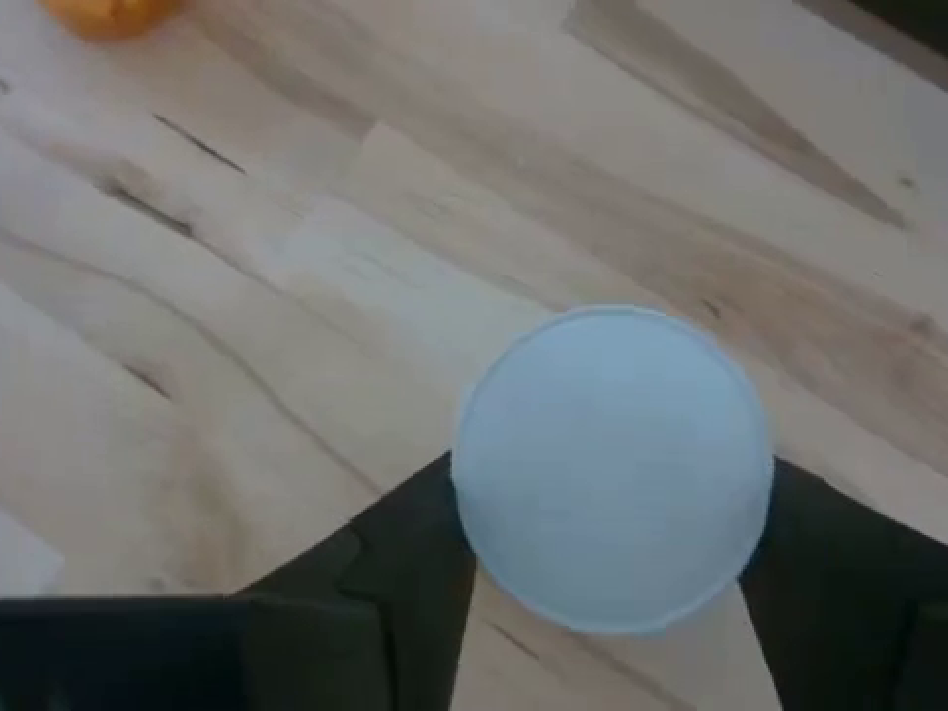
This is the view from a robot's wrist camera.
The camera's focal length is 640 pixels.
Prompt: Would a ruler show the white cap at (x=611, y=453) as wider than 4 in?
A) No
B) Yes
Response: A

